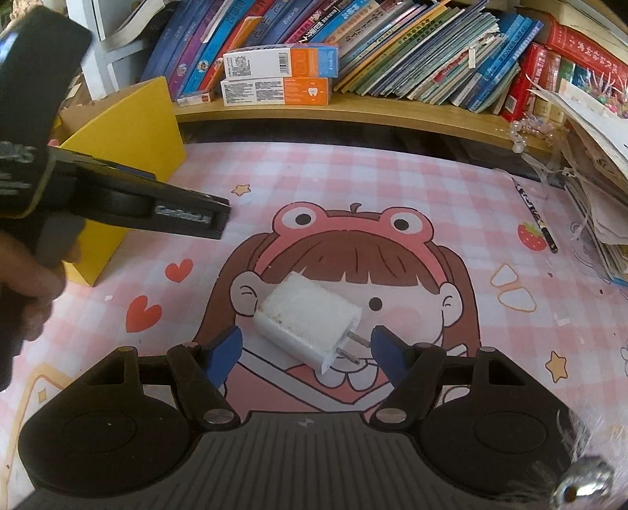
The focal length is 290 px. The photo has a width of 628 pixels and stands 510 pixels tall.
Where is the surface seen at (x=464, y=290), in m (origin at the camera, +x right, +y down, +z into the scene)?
(0.122, 0.022, 0.200)

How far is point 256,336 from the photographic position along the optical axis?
7.32 inches

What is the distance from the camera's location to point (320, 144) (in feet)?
1.136

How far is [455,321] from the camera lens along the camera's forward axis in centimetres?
18.3

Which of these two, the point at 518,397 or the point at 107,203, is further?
the point at 107,203

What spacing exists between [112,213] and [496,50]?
1.528 ft

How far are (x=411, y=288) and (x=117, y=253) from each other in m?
0.264

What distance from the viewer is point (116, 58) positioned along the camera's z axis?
30.7 cm

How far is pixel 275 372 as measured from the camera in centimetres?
17.0

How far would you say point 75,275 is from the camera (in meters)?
0.204

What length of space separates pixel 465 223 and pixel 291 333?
198mm

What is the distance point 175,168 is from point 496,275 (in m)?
0.366

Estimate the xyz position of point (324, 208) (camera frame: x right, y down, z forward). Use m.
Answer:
(0.018, -0.049, 0.265)

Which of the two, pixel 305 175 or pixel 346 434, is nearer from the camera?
pixel 346 434

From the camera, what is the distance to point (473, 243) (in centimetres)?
23.0

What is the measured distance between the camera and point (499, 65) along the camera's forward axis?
0.274m

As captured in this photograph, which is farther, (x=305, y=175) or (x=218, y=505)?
(x=305, y=175)

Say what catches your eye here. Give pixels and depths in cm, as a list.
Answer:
- white charger (308,324): 16.1 cm
